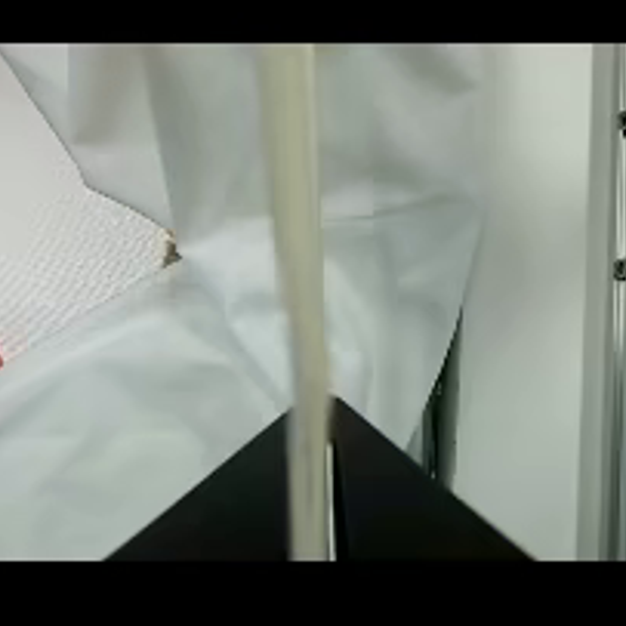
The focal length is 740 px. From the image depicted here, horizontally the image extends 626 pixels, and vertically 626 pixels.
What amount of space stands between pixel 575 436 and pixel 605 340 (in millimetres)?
46

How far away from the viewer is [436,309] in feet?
1.011

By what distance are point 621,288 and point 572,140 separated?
7.1 centimetres

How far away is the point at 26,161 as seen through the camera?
27.0 centimetres

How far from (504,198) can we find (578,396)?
9.5 cm

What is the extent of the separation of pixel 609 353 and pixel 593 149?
9.3 centimetres

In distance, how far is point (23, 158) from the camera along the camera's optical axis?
10.62 inches

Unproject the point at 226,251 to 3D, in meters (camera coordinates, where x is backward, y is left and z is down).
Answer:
(-0.283, 0.033, -0.024)

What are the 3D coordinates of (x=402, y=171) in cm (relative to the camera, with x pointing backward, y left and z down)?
(-30.6, -3.7, -5.9)

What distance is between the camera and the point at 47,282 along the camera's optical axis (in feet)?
0.889

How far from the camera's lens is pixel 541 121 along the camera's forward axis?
1.098 feet

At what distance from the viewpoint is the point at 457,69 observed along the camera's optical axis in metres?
0.315

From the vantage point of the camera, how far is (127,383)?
27.6cm

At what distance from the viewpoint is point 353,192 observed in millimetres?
302

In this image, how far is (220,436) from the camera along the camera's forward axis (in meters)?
0.284

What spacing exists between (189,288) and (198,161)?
0.156 feet

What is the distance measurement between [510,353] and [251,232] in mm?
127

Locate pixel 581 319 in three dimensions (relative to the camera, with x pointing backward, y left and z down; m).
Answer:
(-0.337, -0.121, 0.003)
